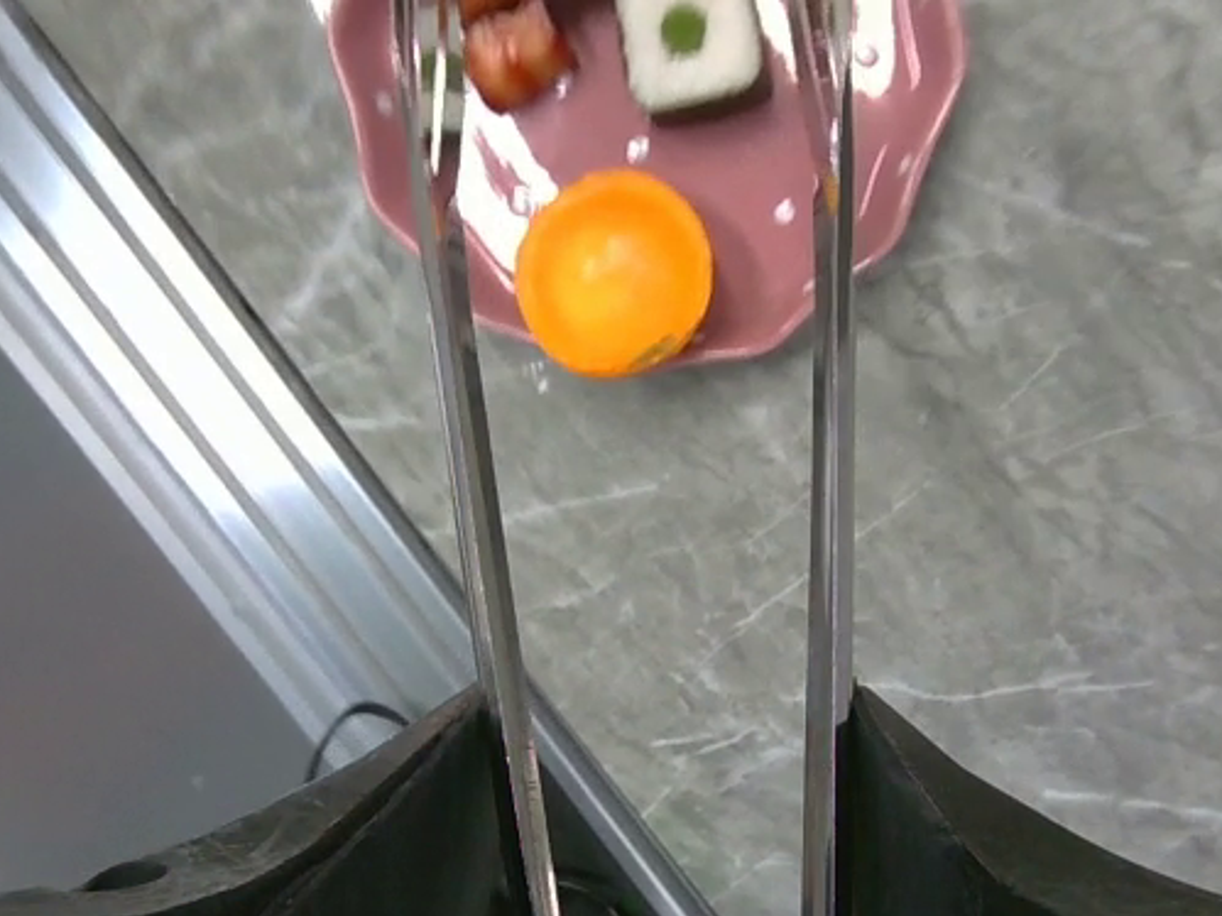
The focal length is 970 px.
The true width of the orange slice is 6 centimeters.
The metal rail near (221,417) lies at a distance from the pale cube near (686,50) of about 22 centimeters.
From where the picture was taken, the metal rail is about 37 centimeters away.
